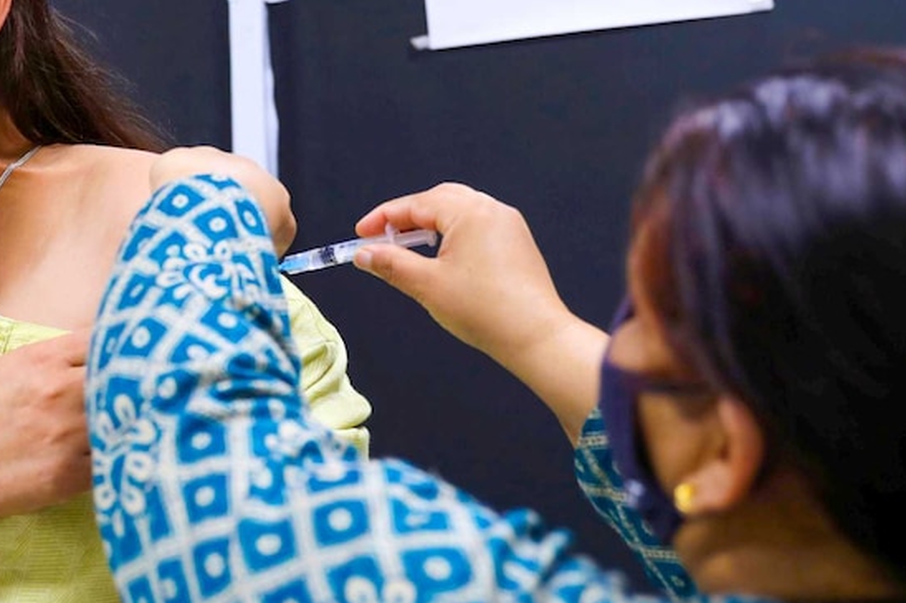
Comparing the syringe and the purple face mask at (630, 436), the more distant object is the syringe.
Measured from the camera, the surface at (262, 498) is 36 in away.
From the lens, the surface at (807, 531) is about 35 in away.
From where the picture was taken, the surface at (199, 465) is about 36 in away.
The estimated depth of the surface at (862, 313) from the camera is 33 in.
